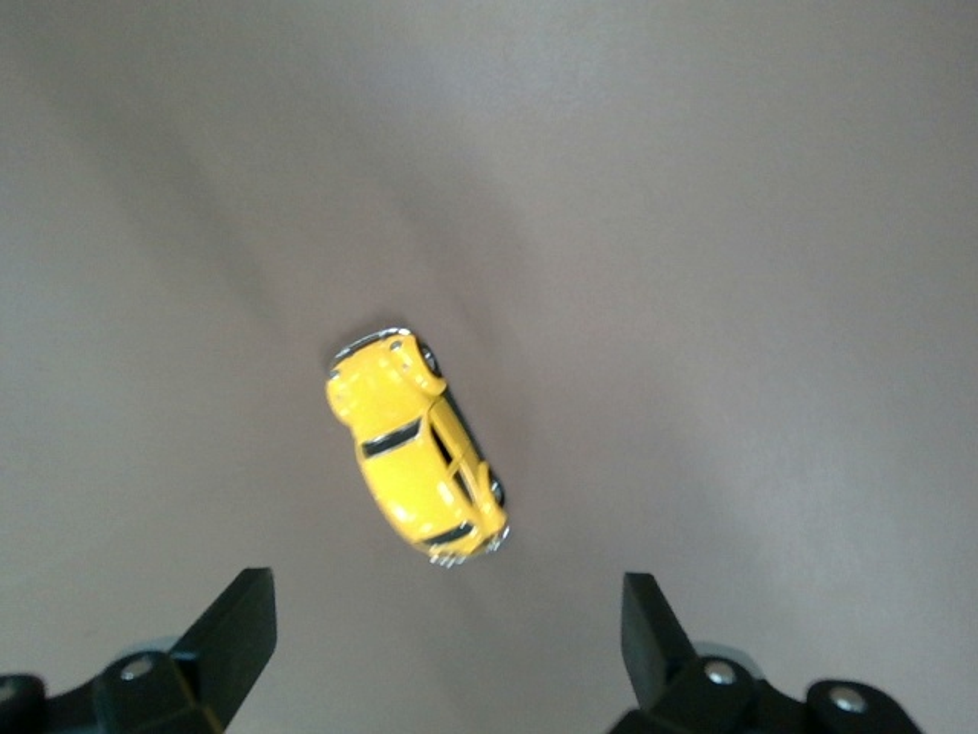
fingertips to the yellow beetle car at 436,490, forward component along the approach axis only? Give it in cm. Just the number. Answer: 7.9
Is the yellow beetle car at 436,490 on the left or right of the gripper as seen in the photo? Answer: left
